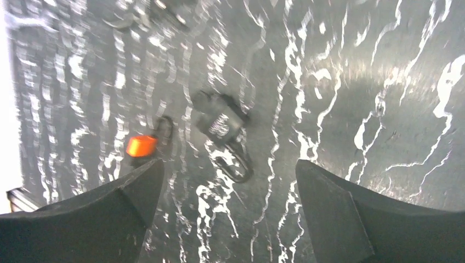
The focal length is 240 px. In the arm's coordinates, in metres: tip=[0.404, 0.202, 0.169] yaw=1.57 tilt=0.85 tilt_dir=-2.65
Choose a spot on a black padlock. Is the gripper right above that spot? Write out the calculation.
Black padlock: pixel (223, 120)
Spot straight below the gripper: (286, 130)
Error right in the picture ≈ -0.071 m
Error up in the picture ≈ 0.012 m
Picture right, in the arm's axes = (cos(yaw), sin(yaw)) = (cos(1.57), sin(1.57)) = (0.001, 1.000)
Picture up, in the arm's axes = (-sin(yaw), cos(yaw)) = (-1.000, 0.001)
Move = error right × picture right + error up × picture up = -0.071 × (0.001, 1.000) + 0.012 × (-1.000, 0.001) = (-0.012, -0.071) m
Goal = tip + move = (0.404, 0.202) + (-0.012, -0.071) = (0.392, 0.131) m
Length of the move = √((-0.012)² + (-0.071)²) = 0.072 m
Lined up (within 0.02 m)? 0.072 ≥ 0.02, so no
